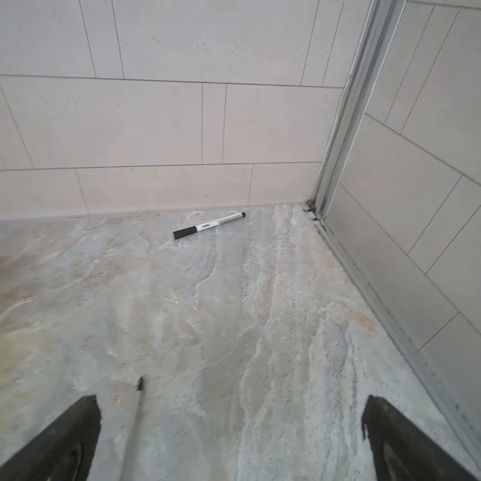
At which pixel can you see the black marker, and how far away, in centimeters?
column 209, row 225, 47 centimetres

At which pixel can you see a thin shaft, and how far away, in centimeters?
column 134, row 416, 26 centimetres

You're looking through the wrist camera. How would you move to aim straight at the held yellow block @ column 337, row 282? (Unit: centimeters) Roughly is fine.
no held yellow block in view

